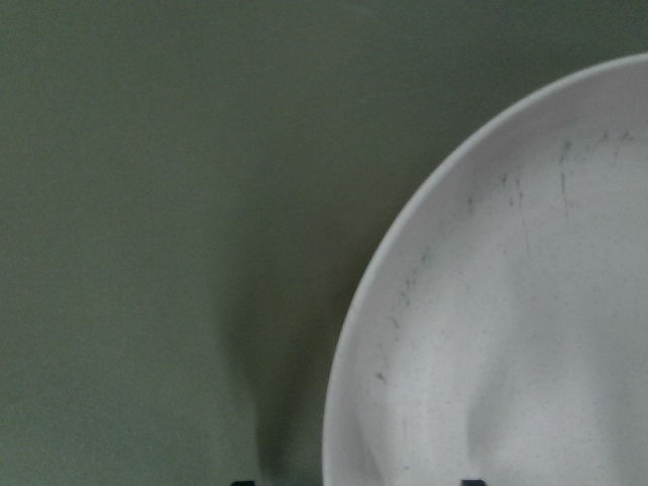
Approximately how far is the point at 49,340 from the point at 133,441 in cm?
4.2

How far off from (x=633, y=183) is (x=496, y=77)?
6.1 cm

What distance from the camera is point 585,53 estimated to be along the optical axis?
6.46 inches

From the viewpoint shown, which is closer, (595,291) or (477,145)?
(477,145)

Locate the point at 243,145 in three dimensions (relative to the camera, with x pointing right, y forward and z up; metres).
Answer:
(-0.026, 0.150, 0.032)

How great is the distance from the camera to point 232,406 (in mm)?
157

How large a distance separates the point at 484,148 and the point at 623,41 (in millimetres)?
74

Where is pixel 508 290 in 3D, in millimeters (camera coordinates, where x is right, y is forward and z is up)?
(64, 163, -15)

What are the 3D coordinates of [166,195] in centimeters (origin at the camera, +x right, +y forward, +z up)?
(-4.9, 14.8, 1.6)

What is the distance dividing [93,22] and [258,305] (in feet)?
0.326

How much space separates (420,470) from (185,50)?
158mm

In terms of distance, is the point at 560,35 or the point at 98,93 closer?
the point at 98,93

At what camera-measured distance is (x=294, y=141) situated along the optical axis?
0.152m

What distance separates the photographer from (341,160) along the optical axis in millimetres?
155

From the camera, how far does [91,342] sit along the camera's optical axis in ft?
0.486

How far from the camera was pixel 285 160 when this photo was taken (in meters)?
0.152

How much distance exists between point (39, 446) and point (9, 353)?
31 mm

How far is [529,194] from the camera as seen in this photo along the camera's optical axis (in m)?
0.158

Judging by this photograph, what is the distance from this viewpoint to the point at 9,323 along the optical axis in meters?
0.144

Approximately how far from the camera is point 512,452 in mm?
169
